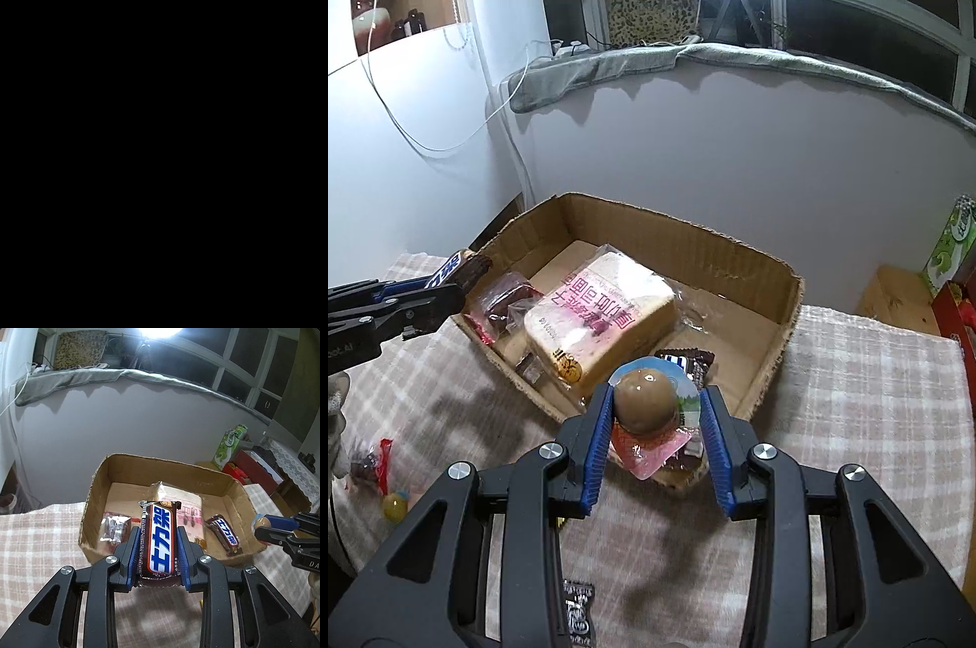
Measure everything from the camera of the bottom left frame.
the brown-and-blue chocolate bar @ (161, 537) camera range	0.104 m.
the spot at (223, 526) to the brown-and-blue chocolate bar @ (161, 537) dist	0.164 m.
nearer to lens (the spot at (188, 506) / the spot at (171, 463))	The spot at (188, 506).
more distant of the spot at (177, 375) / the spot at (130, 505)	The spot at (177, 375).
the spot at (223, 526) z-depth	0.229 m.
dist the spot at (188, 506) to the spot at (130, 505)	0.095 m.
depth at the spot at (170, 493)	0.234 m.
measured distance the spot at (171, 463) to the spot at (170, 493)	0.060 m.
